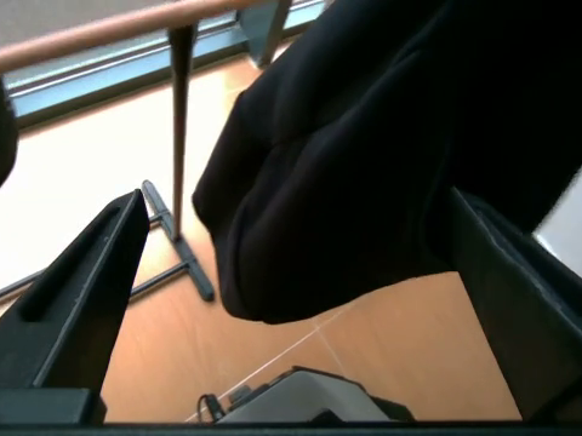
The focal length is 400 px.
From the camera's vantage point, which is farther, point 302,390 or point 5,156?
point 302,390

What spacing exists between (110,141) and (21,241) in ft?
1.29

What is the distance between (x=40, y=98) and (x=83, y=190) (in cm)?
31.2

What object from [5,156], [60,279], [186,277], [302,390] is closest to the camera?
[60,279]

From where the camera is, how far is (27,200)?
1.06 m

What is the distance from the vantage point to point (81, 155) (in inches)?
45.43

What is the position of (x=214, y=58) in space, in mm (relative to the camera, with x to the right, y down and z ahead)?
(-278, -574, 1397)

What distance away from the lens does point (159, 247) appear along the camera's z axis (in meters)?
1.11

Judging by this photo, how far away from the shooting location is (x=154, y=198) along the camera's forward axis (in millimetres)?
1147

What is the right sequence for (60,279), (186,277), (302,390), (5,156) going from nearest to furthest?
1. (60,279)
2. (5,156)
3. (302,390)
4. (186,277)

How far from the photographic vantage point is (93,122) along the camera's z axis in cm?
120.8

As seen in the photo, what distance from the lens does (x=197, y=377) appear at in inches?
39.63

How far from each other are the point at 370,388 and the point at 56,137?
3.900 ft

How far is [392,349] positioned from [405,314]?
4.73 inches

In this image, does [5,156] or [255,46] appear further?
[255,46]

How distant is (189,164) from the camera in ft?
4.10

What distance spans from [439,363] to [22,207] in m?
1.29

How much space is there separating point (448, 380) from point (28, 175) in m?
1.37

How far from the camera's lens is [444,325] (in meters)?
1.26

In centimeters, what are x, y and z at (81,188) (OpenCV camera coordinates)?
(-61.4, -8.8, 111.5)

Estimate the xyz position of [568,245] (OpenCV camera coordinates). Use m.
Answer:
(0.890, 0.088, 1.313)

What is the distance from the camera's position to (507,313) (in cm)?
12.1

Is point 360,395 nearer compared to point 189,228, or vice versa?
point 360,395
